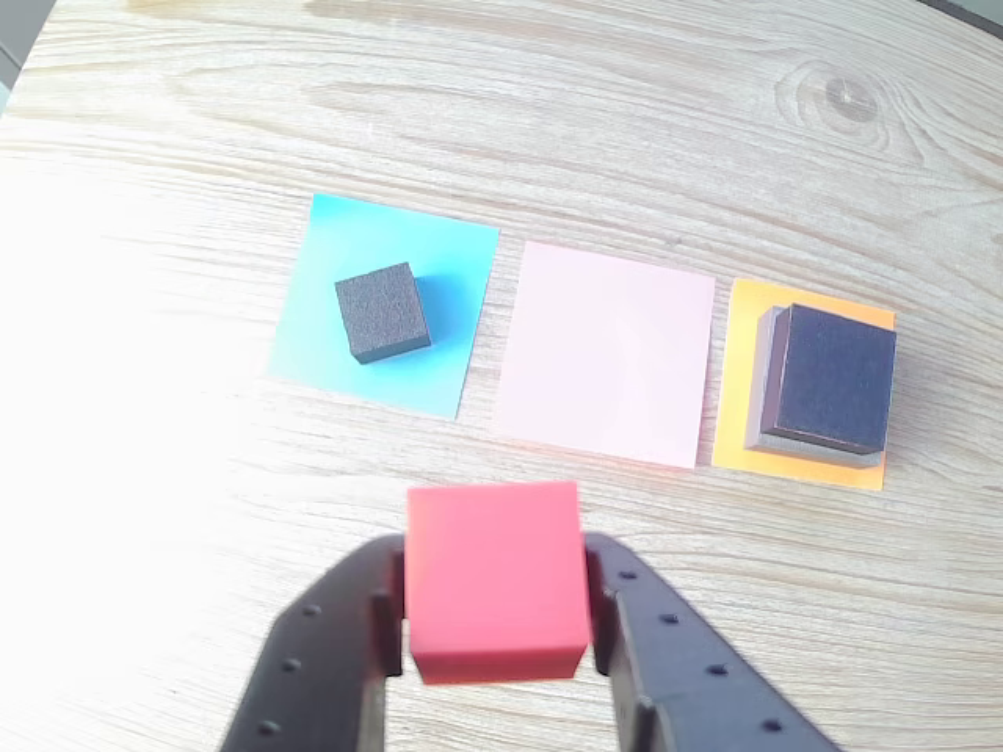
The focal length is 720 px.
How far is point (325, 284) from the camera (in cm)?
36.9
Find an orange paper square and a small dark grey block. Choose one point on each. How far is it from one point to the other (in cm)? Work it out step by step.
Orange paper square: pixel (729, 376), depth ≈ 35.8 cm
Small dark grey block: pixel (383, 310), depth ≈ 34.6 cm
Offset across the image ≈ 18.0 cm
Depth offset = 35.8 - 34.6 = 1.2 cm
Total distance = √(offset across the image² + depth offset²) = √(18.0² + 1.2²) = 18.0 cm
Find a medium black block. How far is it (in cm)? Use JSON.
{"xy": [831, 376], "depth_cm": 30.6}
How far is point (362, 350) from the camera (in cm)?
34.3
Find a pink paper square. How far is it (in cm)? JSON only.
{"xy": [604, 353], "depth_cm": 36.2}
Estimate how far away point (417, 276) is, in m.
0.371
